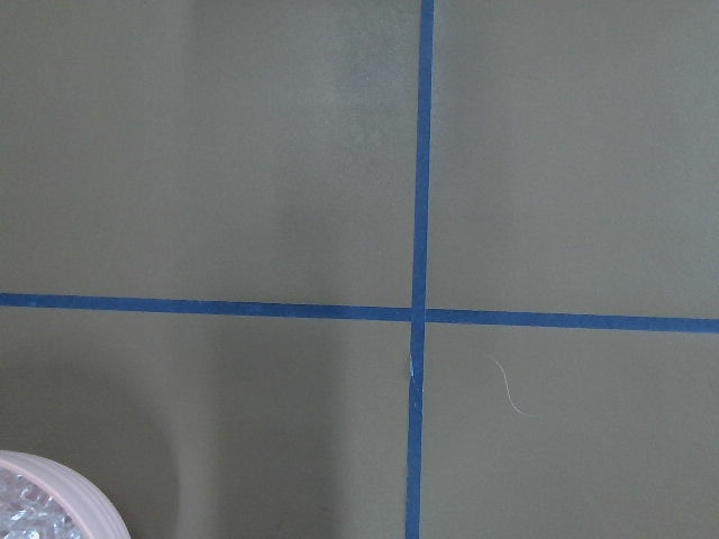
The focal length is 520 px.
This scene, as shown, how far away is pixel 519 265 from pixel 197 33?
0.311 m

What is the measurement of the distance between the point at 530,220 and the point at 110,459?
354 millimetres

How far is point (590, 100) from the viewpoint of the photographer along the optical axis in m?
0.396

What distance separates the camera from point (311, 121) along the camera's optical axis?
40.2 cm

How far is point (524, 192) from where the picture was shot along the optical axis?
1.276 feet

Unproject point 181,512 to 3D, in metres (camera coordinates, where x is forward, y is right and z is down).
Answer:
(0.370, -0.128, 0.175)

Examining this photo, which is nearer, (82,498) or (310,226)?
(82,498)

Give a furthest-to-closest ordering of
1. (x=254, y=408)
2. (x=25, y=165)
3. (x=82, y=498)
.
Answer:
1. (x=25, y=165)
2. (x=254, y=408)
3. (x=82, y=498)

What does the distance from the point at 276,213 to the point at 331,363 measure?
0.120 metres

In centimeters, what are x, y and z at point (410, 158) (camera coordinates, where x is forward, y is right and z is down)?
(39.6, 3.8, -8.3)

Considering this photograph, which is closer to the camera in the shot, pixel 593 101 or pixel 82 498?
pixel 82 498

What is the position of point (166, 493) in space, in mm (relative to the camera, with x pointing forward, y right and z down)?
(371, -139, 162)

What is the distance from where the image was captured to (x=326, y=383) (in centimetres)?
37.8

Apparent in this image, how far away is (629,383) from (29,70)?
0.520 meters

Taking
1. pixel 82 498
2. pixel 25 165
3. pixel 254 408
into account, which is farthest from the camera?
pixel 25 165

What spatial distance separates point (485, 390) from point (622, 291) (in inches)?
4.86

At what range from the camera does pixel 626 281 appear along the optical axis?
0.378 meters

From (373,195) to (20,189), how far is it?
0.901ft

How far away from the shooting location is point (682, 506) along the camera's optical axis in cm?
35.9

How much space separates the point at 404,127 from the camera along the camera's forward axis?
399 mm

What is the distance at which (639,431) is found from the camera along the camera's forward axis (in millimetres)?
366

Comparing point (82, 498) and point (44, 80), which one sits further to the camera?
point (44, 80)

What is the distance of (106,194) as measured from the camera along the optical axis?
0.400 meters
